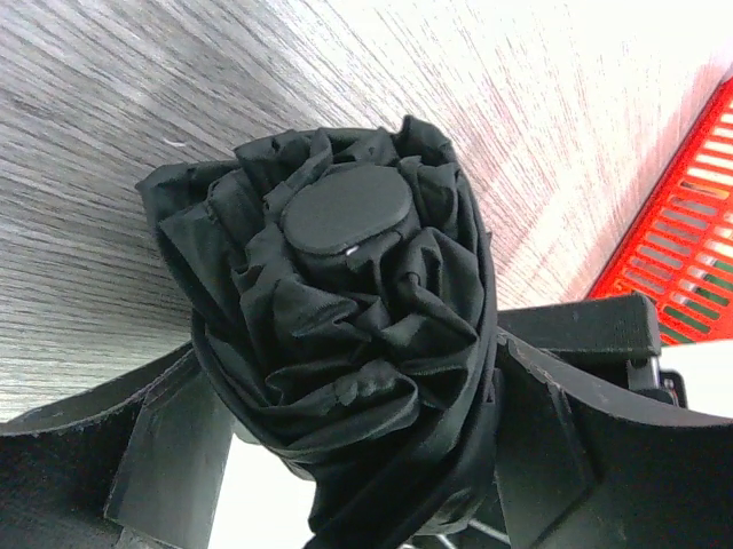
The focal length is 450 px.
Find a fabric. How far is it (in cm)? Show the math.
Location: (352, 357)
Opposite edges: (211, 381), (494, 287)
Span in pixels = sqrt((494 - 211)^2 + (381 - 287)^2) = 298 px
Actual span: about 5.9 cm
Distance from the camera = focal length * actual span / span in pixels = 450 * 5.9 / 298 = 8.9 cm
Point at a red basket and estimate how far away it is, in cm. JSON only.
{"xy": [672, 257], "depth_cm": 44.6}
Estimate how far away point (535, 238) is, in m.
0.302
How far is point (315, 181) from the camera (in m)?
0.092
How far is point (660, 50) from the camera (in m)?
0.296
